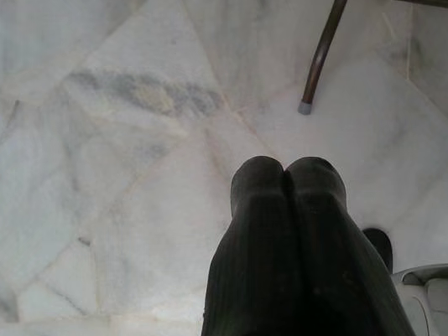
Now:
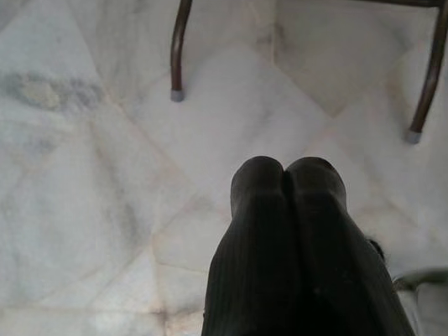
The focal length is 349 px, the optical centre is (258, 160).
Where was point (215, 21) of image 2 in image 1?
[345, 32]
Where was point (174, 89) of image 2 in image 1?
[304, 101]
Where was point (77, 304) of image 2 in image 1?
[188, 317]
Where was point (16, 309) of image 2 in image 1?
[123, 316]
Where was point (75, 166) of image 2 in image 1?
[190, 174]
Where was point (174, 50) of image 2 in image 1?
[317, 62]
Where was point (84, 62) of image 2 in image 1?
[201, 67]
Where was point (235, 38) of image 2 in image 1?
[366, 52]
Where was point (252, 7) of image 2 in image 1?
[386, 19]
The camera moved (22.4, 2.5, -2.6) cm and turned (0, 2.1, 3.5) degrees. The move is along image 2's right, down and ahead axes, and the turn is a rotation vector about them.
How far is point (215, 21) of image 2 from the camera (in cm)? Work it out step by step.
Same point in image 1: (345, 32)
Lens distortion: small
Corrected for the turn = (345, 32) rotated by (0, -2.1, -3.5) degrees = (324, 28)
Shift in x = 324 - 215 = 109 px
Pixels from centre = 324 - 258 = 66 px
Depth = (focal length * move right - pixels from centre * move ahead) / shift = (349 * 22.4 - 66 * (-2.6)) / 109 = (7817.6 - (-171.6)) / 109 = 7989.2 / 109 = 73.3 cm
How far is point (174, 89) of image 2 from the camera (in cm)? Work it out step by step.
Same point in image 1: (304, 101)
Lens distortion: small
Corrected for the turn = (304, 101) rotated by (0, -2.1, -3.5) degrees = (287, 99)
Shift in x = 287 - 174 = 113 px
Pixels from centre = 287 - 258 = 29 px
Depth = (focal length * move right - pixels from centre * move ahead) / shift = (349 * 22.4 - 29 * (-2.6)) / 113 = (7817.6 - (-75.4)) / 113 = 7893 / 113 = 69.8 cm
